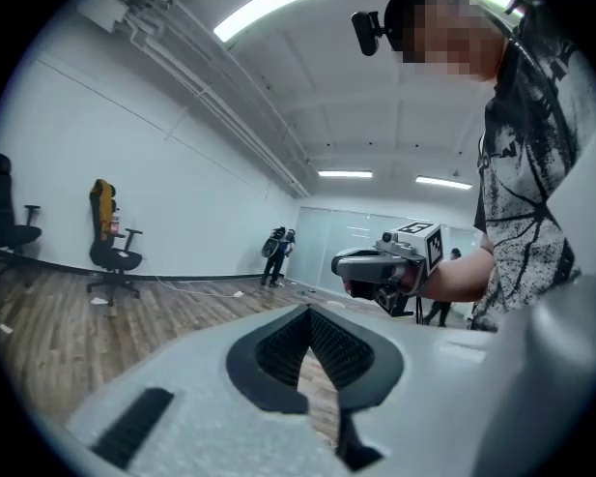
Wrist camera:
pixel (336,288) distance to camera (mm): 3875
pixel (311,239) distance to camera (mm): 4433
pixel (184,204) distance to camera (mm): 2034
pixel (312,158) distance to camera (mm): 3740
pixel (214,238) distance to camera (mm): 2628
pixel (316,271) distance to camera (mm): 4201
